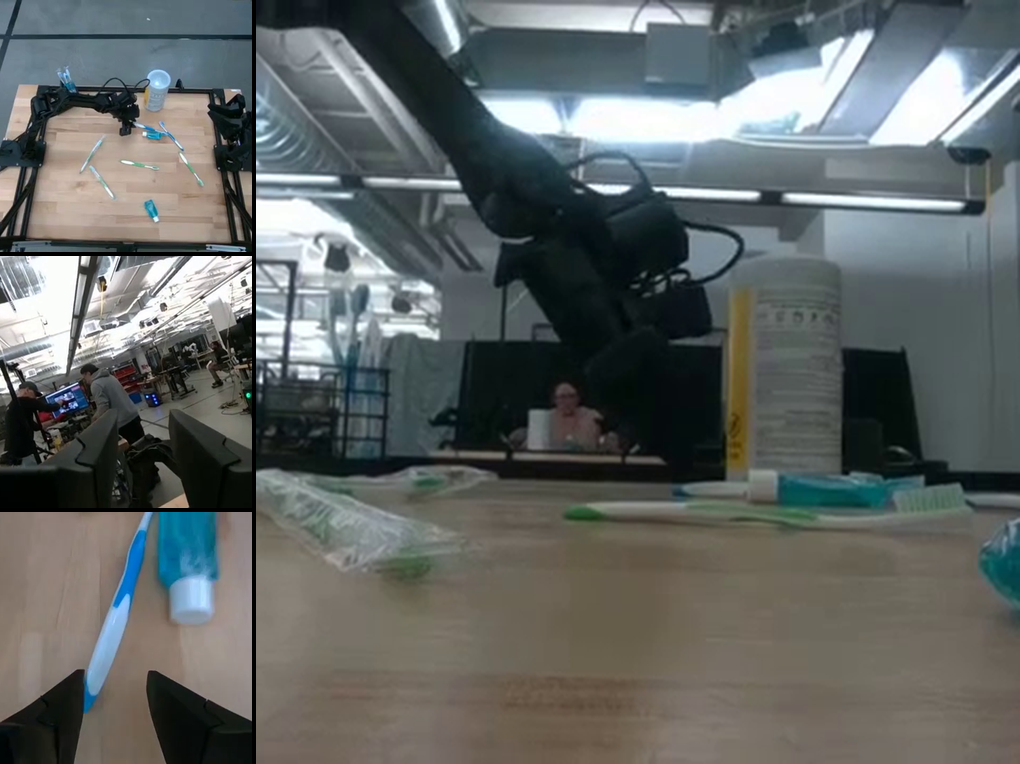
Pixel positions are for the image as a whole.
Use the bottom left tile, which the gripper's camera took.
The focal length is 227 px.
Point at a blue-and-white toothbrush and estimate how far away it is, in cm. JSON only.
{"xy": [112, 617], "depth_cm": 12.6}
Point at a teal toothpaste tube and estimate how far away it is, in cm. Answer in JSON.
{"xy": [190, 554], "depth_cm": 12.9}
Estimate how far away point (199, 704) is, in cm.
7.1
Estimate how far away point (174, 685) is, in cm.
8.7
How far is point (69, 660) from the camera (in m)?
0.13
